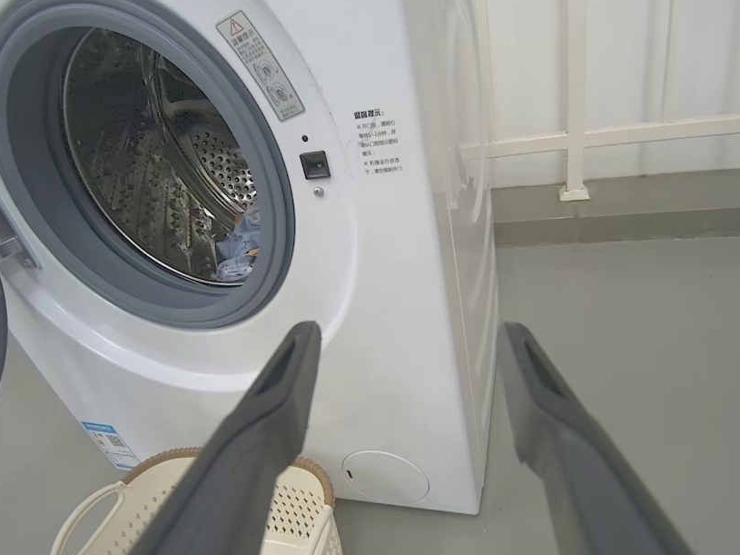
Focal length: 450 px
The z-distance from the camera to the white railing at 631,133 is 38.0 inches.
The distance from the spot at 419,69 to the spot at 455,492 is 18.0 inches.
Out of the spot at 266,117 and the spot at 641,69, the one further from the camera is the spot at 641,69.
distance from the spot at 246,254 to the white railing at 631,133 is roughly 35.2 inches
